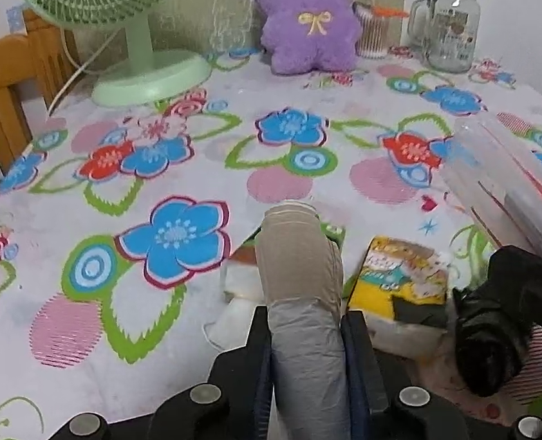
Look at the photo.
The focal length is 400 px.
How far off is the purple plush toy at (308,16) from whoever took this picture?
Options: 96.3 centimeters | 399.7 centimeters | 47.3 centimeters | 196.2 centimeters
47.3 centimeters
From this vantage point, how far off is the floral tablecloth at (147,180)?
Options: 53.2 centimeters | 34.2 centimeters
34.2 centimeters
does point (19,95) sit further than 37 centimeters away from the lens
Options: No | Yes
Yes
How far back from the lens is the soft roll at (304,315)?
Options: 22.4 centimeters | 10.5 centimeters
10.5 centimeters
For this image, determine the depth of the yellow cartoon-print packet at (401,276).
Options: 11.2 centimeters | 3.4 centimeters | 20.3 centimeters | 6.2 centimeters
20.3 centimeters
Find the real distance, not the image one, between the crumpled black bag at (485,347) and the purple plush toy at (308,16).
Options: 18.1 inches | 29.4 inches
18.1 inches
